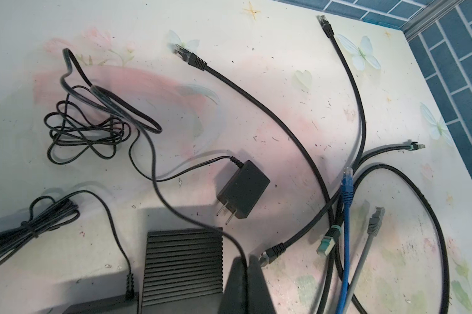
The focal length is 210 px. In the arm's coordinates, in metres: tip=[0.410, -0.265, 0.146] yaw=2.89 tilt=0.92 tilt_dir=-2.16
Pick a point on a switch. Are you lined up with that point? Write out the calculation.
Switch: pixel (184, 263)
Going straight down, the gripper lands at: (193, 251)
Error right in the picture ~ -0.007 m
Error up in the picture ~ -0.009 m
Picture right, in the arm's axes = (cos(yaw), sin(yaw)) = (cos(2.89), sin(2.89)) = (-0.969, 0.249)
Picture up, in the arm's axes = (-sin(yaw), cos(yaw)) = (-0.249, -0.969)
Move = error right * picture right + error up * picture up = -0.007 * (-0.969, 0.249) + (-0.009) * (-0.249, -0.969) = (0.009, 0.007) m
Target = tip + move = (0.410, -0.265) + (0.009, 0.007) = (0.419, -0.258) m
Length of the move = sqrt(0.009**2 + 0.007**2) = 0.011 m
Lined up (within 0.02 m)? 0.011 < 0.02, so yes
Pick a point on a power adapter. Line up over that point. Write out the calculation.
Power adapter: pixel (243, 189)
Going straight down, the gripper lands at: (193, 251)
Error right in the picture ~ 0.048 m
Error up in the picture ~ 0.053 m
Picture right, in the arm's axes = (cos(yaw), sin(yaw)) = (cos(2.89), sin(2.89)) = (-0.969, 0.249)
Picture up, in the arm's axes = (-sin(yaw), cos(yaw)) = (-0.249, -0.969)
Move = error right * picture right + error up * picture up = 0.048 * (-0.969, 0.249) + 0.053 * (-0.249, -0.969) = (-0.060, -0.039) m
Target = tip + move = (0.410, -0.265) + (-0.060, -0.039) = (0.350, -0.304) m
Length of the move = sqrt((-0.060)**2 + (-0.039)**2) = 0.072 m
Lined up to begin with (within 0.02 m)? 0.072 >= 0.02, so no
